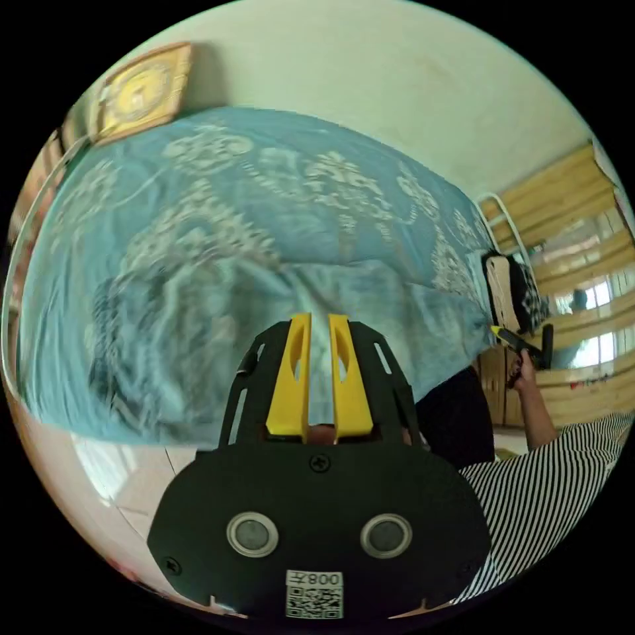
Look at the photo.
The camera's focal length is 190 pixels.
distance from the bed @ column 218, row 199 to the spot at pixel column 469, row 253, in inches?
44.0 inches

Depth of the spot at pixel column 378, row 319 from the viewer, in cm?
43.8 centimetres

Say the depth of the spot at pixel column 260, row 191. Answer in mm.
410 millimetres

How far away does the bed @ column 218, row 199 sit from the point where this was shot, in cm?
36.5 centimetres

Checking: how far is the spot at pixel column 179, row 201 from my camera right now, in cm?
32.4 centimetres

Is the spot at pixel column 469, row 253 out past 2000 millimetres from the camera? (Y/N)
N

